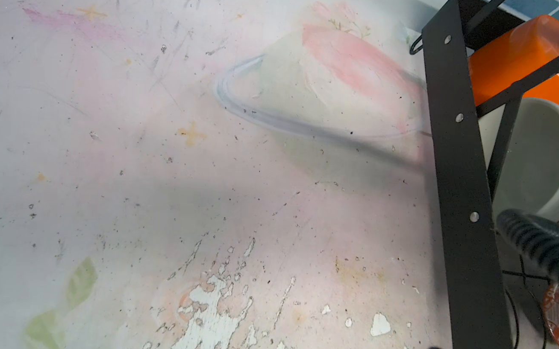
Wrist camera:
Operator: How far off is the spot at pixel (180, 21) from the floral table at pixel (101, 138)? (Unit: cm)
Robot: 13.6
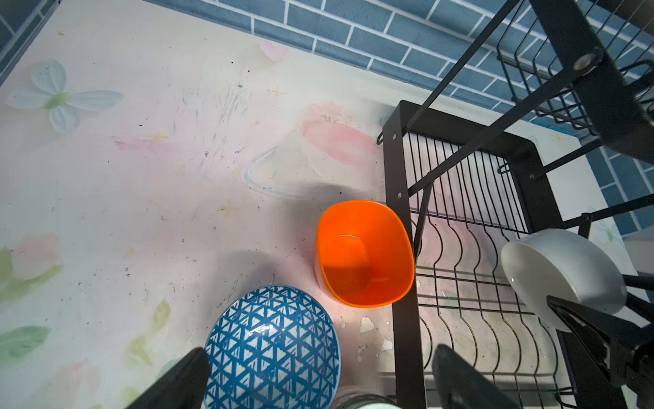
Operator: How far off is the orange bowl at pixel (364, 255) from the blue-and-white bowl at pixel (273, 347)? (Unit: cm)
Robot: 16.5
